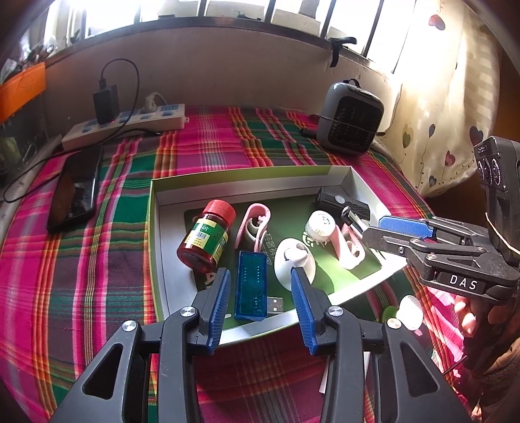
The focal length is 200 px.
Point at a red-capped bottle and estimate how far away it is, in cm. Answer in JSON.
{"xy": [201, 249], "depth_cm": 13.1}
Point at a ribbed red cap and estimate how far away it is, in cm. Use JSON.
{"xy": [219, 207], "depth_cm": 16.1}
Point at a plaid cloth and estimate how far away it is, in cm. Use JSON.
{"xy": [100, 285], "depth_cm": 12.4}
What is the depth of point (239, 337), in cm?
12.4
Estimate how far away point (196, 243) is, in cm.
13.2
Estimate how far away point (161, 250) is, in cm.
15.5
